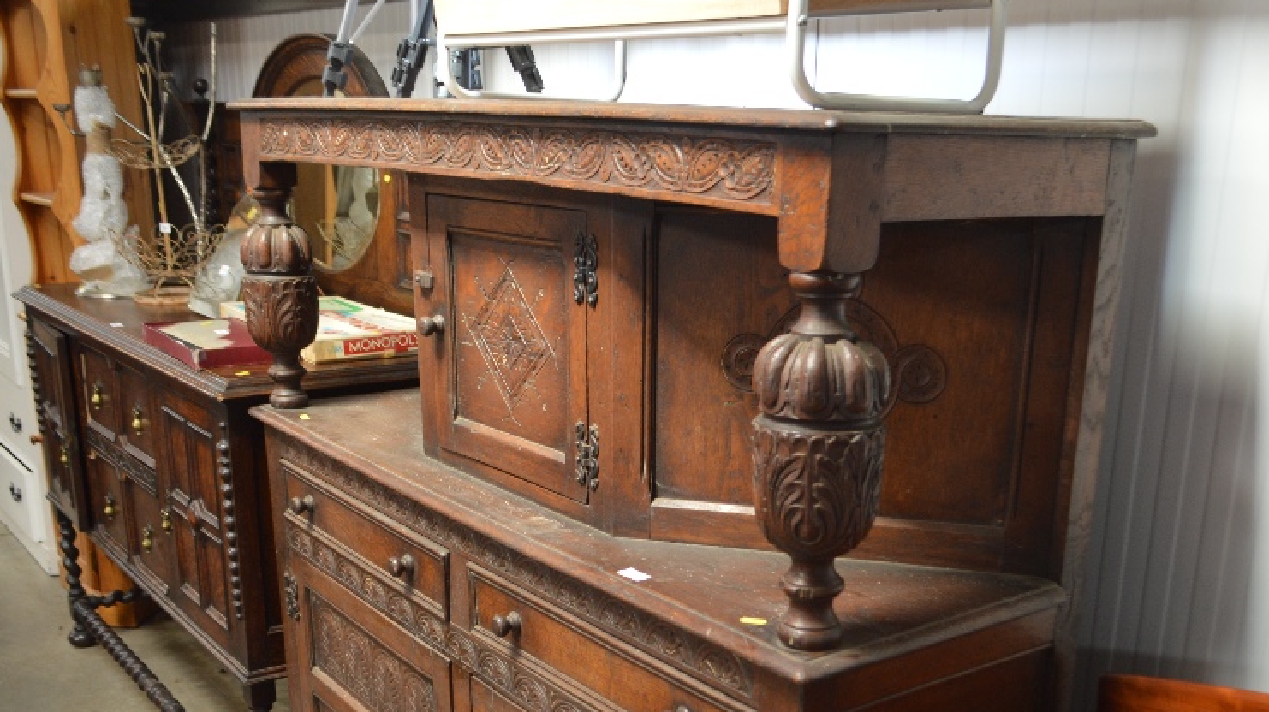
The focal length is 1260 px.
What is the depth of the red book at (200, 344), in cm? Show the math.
Endpoints: (144, 328), (271, 359)
Physical size ≈ 30.3 cm
Apparent size = sqrt((271 - 144)^2 + (359 - 328)^2) = 131 px
Distance = focal length * physical size / apparent size = 1260 * 30.3 / 131 = 291.4 cm
